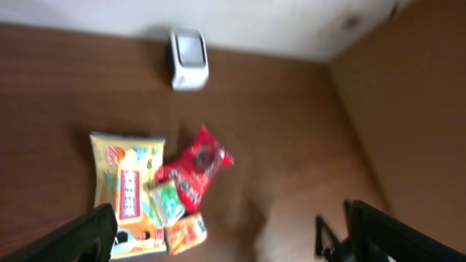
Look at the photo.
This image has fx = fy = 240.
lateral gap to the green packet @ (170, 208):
left: 11.6 centimetres
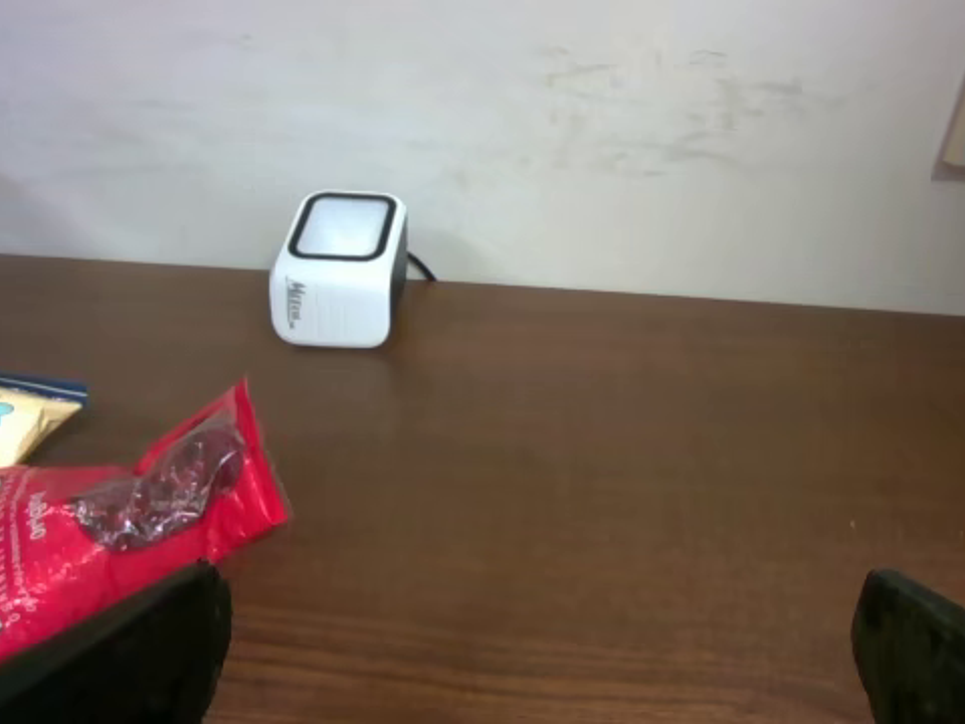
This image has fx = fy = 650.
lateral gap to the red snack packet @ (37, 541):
left: 21.1 centimetres
